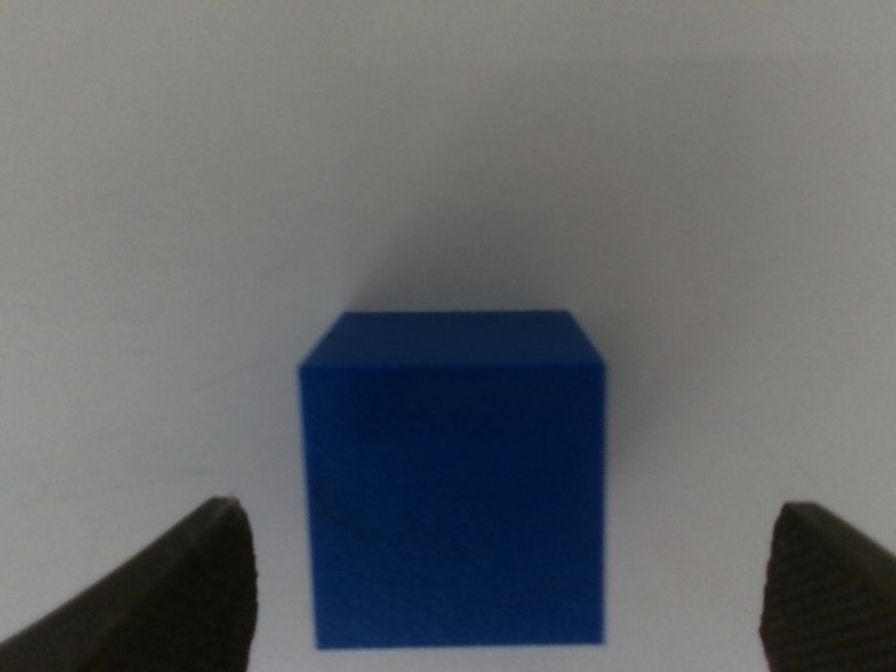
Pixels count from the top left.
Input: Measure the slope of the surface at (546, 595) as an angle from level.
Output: 4 degrees
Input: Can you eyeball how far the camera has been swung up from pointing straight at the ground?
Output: 11 degrees
